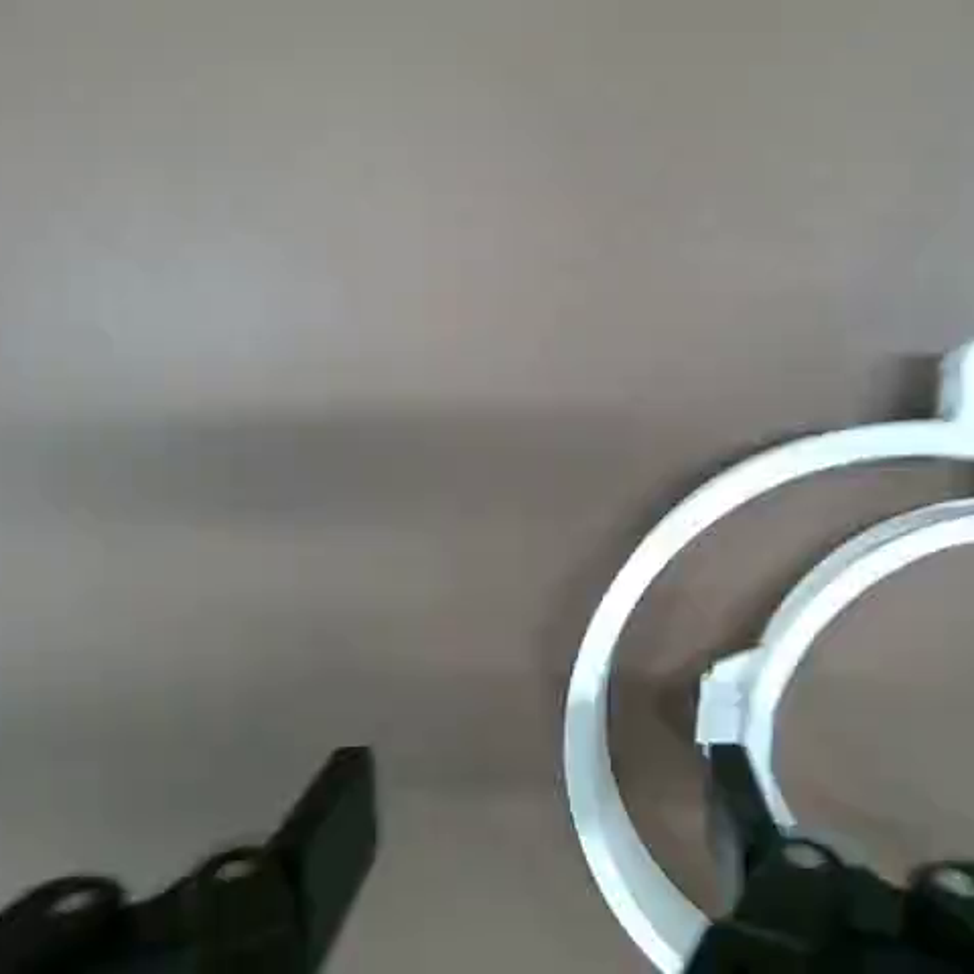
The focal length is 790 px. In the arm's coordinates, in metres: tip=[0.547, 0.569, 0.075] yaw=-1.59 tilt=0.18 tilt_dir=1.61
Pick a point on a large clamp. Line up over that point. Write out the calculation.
Large clamp: pixel (591, 690)
Going straight down, the gripper lands at: (582, 692)
Gap right in the image ≈ 0.002 m
Gap up in the image ≈ 0.000 m
Image right, in the arm's axes = (cos(yaw), sin(yaw)) = (cos(-1.59), sin(-1.59)) = (-0.019, -1.000)
Image up, in the arm's axes = (-sin(yaw), cos(yaw)) = (1.000, -0.019)
Move = gap right × image right + gap up × image up = 0.002 × (-0.019, -1.000) + 0.000 × (1.000, -0.019) = (0.000, -0.002) m
Goal = tip + move = (0.547, 0.569) + (0.000, -0.002) = (0.547, 0.567) m
Distance to move = √(0.000² + (-0.002)²) = 0.002 m
Lined up before the move (within 0.02 m)? 0.002 < 0.02, so yes
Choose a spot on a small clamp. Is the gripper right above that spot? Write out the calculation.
Small clamp: pixel (869, 561)
Going straight down, the gripper lands at: (582, 692)
Gap right in the image ≈ 0.065 m
Gap up in the image ≈ 0.034 m
Image right, in the arm's axes = (cos(yaw), sin(yaw)) = (cos(-1.59), sin(-1.59)) = (-0.019, -1.000)
Image up, in the arm's axes = (-sin(yaw), cos(yaw)) = (1.000, -0.019)
Move = gap right × image right + gap up × image up = 0.065 × (-0.019, -1.000) + 0.034 × (1.000, -0.019) = (0.033, -0.066) m
Goal = tip + move = (0.547, 0.569) + (0.033, -0.066) = (0.580, 0.503) m
Distance to move = √(0.033² + (-0.066)²) = 0.074 m
Lined up (within 0.02 m)? 0.074 ≥ 0.02, so no
